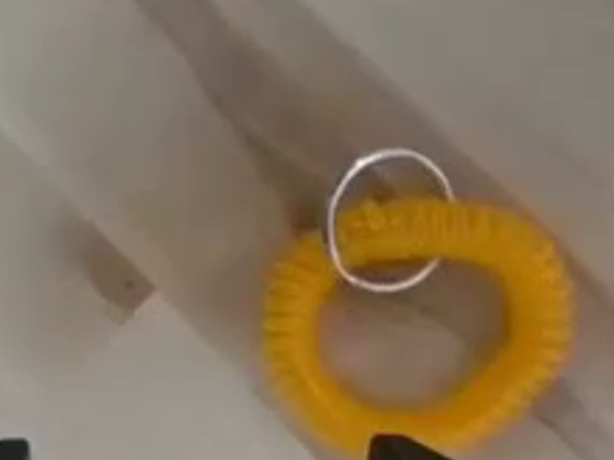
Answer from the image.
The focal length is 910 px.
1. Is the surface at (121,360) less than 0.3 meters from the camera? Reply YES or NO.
YES.
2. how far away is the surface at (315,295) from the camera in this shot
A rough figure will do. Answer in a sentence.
The distance from the camera to the surface at (315,295) is 0.16 meters.
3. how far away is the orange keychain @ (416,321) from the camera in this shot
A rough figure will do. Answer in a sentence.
The distance between the lens and the orange keychain @ (416,321) is 0.17 meters.
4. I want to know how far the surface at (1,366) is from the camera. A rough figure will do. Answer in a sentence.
The distance from the camera to the surface at (1,366) comes out to 0.18 meters.
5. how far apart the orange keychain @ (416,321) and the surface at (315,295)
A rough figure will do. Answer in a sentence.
In the real scene, the orange keychain @ (416,321) and the surface at (315,295) are separated by 0.02 meters, point to point.
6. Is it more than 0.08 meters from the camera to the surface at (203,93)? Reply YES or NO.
YES.
